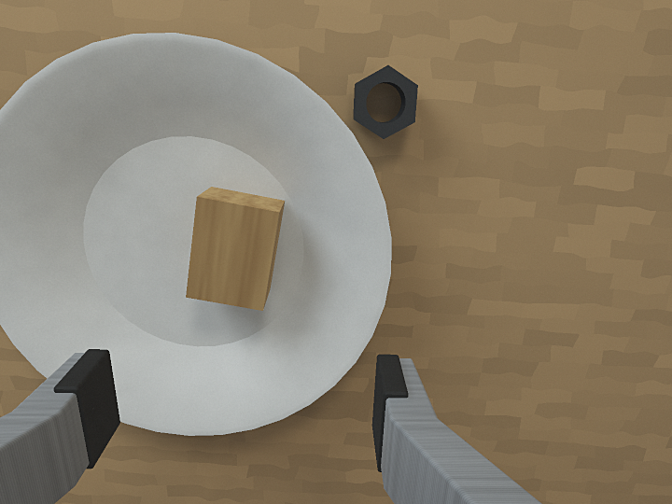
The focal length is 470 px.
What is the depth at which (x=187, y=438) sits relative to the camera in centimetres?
26.3

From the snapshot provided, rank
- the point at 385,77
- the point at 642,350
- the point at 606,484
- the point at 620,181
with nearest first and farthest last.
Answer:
the point at 385,77, the point at 620,181, the point at 642,350, the point at 606,484

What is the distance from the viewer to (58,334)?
226 mm

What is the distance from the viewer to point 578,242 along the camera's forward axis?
23.0 centimetres

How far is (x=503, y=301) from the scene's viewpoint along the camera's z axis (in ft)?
0.79

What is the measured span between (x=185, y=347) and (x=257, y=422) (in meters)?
0.05

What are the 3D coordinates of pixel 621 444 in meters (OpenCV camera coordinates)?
(0.160, 0.108, 0.266)

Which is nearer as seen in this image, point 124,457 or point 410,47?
point 410,47

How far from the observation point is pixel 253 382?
23.7cm

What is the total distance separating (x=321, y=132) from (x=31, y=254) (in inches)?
5.67

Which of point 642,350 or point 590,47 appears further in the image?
point 642,350

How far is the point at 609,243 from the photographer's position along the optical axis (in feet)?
0.76

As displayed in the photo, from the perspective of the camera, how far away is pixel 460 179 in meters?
0.22

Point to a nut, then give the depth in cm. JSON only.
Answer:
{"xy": [404, 92], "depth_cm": 19.6}

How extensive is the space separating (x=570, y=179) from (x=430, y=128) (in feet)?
0.23

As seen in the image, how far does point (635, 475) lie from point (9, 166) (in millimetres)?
359

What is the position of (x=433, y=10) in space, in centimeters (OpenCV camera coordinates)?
(4.1, -10.2, 19.9)

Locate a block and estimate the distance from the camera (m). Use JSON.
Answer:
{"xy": [233, 247], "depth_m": 0.200}

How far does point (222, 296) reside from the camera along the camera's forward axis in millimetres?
207

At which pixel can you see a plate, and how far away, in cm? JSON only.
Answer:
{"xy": [129, 221], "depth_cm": 22.1}
